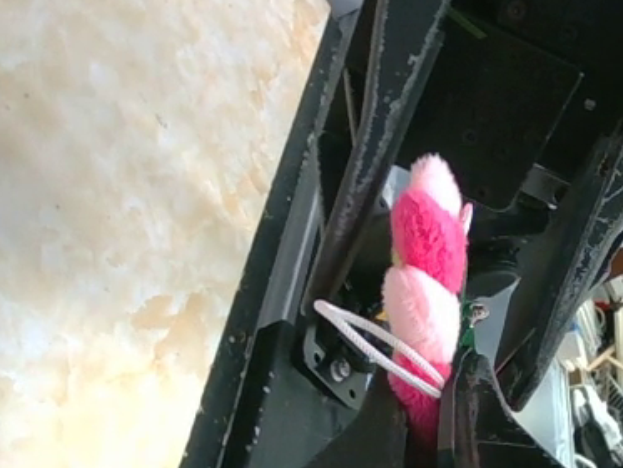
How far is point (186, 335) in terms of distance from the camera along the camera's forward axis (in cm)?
36.4

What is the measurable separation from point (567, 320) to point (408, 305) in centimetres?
5.2

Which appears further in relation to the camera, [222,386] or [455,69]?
[222,386]

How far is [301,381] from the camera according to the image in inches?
16.82

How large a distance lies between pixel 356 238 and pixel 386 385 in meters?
0.039

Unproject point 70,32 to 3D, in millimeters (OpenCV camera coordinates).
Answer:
(-108, -92, 362)

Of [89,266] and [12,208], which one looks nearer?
[12,208]

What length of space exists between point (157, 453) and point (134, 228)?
0.104 metres

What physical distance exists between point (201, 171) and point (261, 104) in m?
0.098

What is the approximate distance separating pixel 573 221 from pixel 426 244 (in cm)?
5.5

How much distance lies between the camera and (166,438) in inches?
13.06

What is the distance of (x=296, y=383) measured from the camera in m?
0.423

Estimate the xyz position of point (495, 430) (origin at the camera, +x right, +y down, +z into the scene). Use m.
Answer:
(0.027, 0.029, 0.103)

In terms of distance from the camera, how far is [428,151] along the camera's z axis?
0.683ft

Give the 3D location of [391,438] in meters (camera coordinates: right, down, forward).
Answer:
(0.012, 0.030, 0.102)

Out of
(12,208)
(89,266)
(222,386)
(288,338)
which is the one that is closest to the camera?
(12,208)

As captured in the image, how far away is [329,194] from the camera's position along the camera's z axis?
0.650ft

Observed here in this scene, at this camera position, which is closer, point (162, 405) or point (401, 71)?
point (401, 71)

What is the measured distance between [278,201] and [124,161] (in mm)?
128

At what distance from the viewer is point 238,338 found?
15.93 inches

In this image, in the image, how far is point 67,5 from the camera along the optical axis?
1.202 ft

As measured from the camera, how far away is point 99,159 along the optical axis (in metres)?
0.353

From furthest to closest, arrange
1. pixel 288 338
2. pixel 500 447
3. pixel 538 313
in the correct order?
1. pixel 288 338
2. pixel 538 313
3. pixel 500 447
